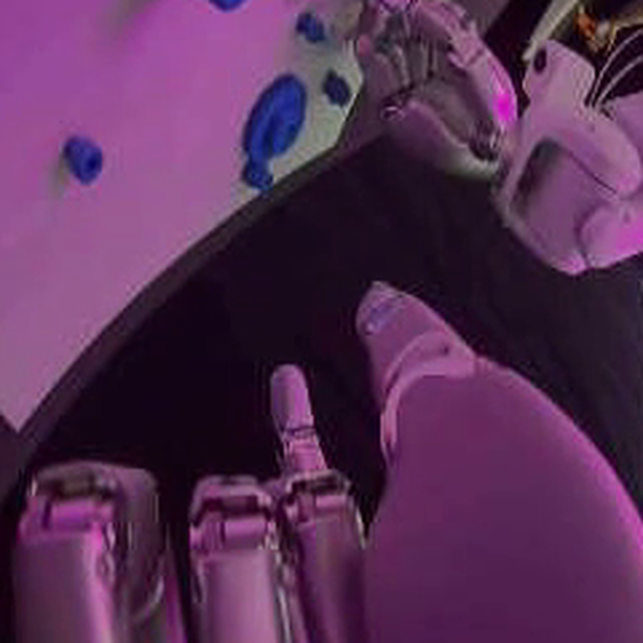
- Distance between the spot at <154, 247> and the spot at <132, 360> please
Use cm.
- 9.3 centimetres
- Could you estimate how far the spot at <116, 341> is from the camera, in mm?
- Estimated at 293 millimetres.
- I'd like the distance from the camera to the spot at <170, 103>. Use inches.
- Depth: 7.3 inches.
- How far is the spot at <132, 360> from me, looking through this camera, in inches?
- 12.0 inches.
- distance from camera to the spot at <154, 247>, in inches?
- Somewhere near 10.2 inches.
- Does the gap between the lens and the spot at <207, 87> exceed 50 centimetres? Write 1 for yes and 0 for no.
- 0
